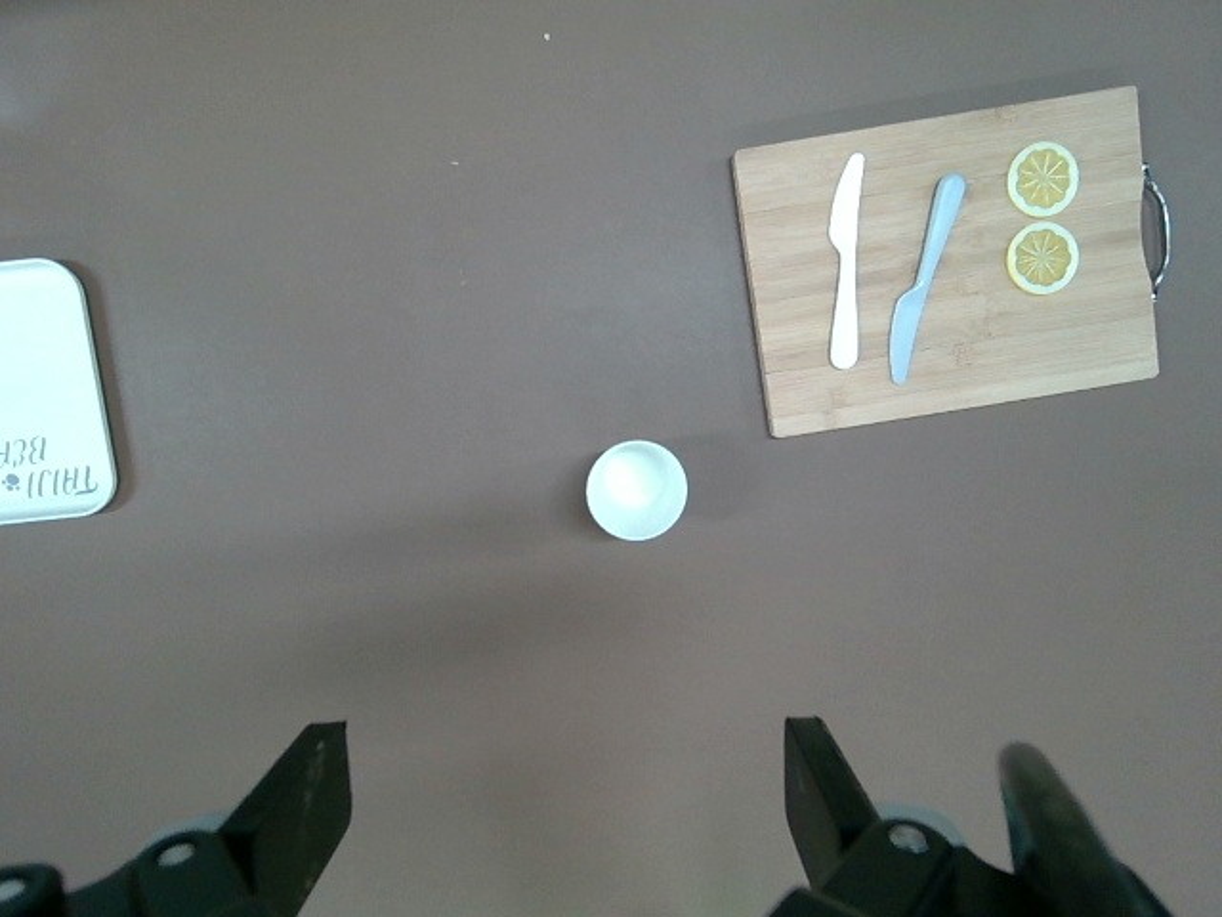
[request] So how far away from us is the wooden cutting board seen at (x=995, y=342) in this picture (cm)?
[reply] 61.4 centimetres
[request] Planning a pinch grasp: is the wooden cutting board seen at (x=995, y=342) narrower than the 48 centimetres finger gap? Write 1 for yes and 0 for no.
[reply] 1
